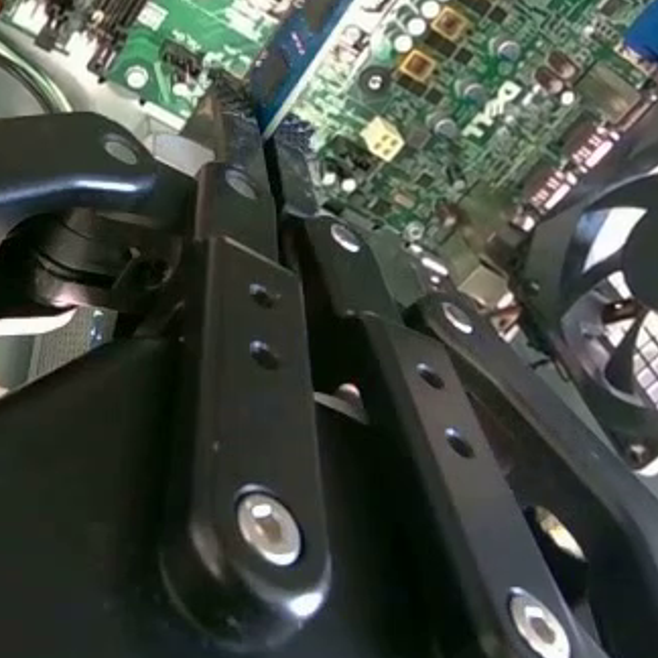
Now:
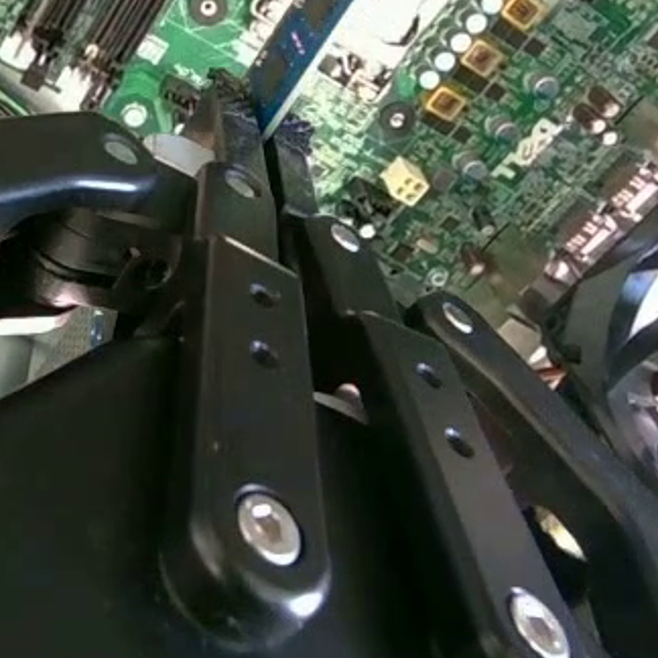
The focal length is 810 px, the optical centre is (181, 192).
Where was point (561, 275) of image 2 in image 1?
[527, 227]
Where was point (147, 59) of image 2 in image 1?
[147, 25]
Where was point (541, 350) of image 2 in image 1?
[508, 295]
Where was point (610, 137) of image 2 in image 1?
[567, 96]
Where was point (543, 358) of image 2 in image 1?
[510, 302]
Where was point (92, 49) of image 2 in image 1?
[98, 15]
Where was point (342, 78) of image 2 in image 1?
hidden
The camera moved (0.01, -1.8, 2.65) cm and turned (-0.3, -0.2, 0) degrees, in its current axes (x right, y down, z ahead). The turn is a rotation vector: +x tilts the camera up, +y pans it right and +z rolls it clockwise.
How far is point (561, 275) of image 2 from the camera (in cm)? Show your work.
Same point in image 1: (527, 227)
Lens distortion: small
Corrected for the turn = (527, 227) rotated by (0.3, 0.2, 0) degrees = (530, 223)
Parallax in y = 223 - 275 = -52 px
Pixels from centre = 223 - 192 = 31 px
Depth = (focal length * move down - pixels from centre * move ahead) / parallax = (810 * (-1.8) - 31 * 2.65) / (-52) = (-1458 - 82.15) / (-52) = -1540.15 / (-52) = 29.6 cm
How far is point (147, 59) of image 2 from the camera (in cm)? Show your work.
Same point in image 1: (147, 25)
Lens distortion: small
Corrected for the turn = (147, 25) rotated by (0.3, 0.2, 0) degrees = (150, 21)
Parallax in y = 21 - 59 = -38 px
Pixels from centre = 21 - 192 = -171 px
Depth = (focal length * move down - pixels from centre * move ahead) / parallax = (810 * (-1.8) - (-171) * 2.65) / (-38) = (-1458 - (-453.15)) / (-38) = -1004.85 / (-38) = 26.4 cm
